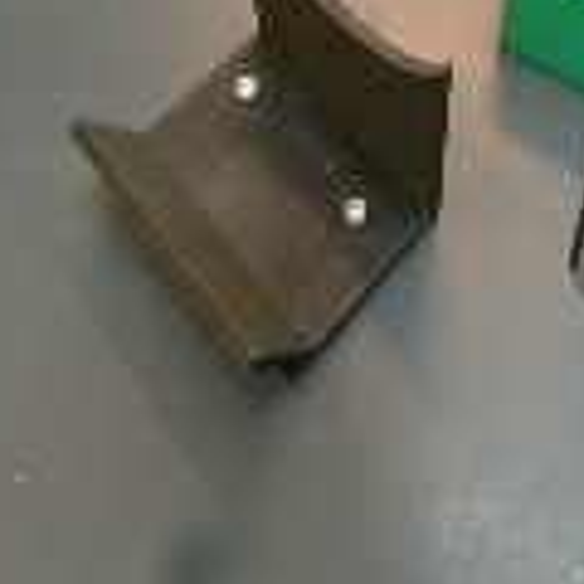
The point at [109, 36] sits 40.0 centimeters from the camera.
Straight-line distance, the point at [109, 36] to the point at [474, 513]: 25.7 centimeters.
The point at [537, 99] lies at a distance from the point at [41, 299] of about 23.9 centimeters.
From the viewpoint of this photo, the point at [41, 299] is 34.4 centimeters away.
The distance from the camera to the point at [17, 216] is 36.2 centimeters.
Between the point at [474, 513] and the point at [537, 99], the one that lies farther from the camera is the point at [537, 99].
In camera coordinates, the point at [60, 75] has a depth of 39.3 centimeters.
